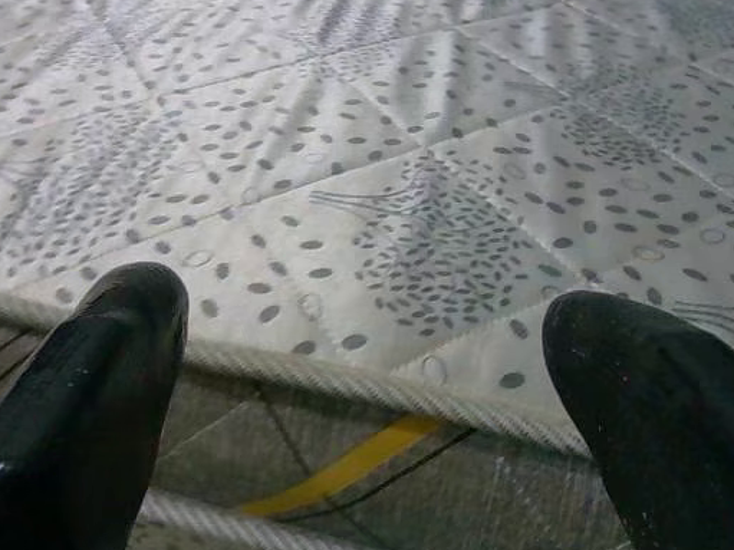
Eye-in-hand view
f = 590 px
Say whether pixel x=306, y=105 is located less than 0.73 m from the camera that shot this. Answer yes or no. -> yes
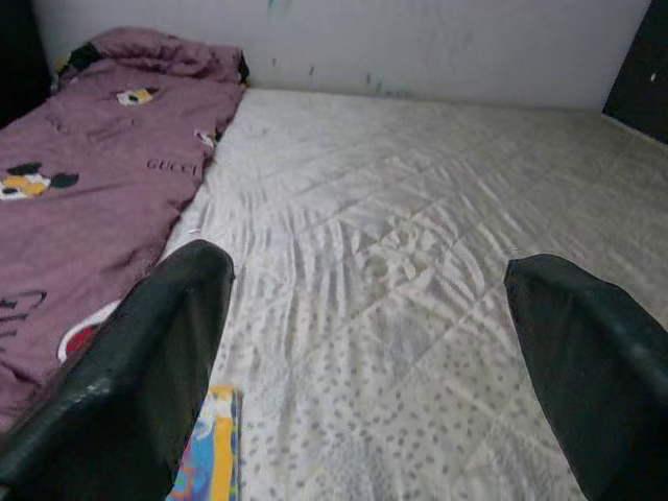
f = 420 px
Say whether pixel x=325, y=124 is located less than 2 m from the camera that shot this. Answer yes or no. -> yes
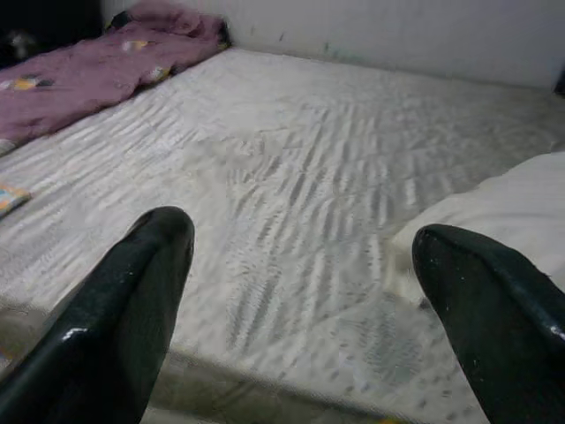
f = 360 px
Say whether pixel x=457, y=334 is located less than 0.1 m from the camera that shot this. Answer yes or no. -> yes
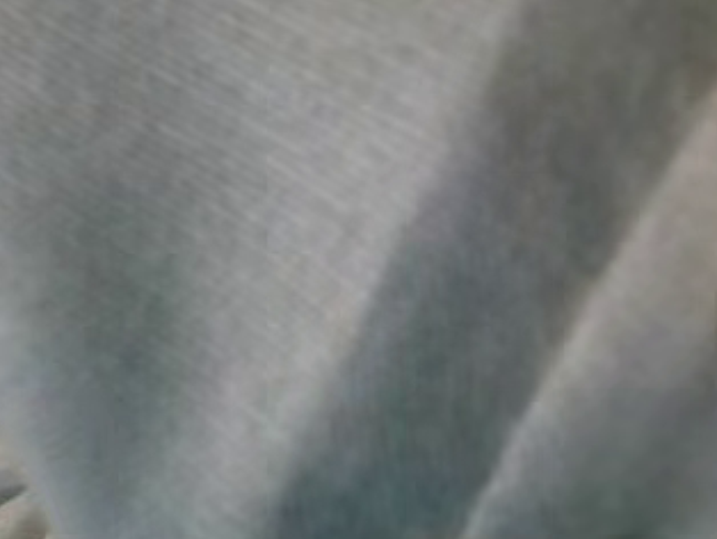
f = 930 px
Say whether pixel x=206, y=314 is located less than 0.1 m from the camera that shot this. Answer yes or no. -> yes
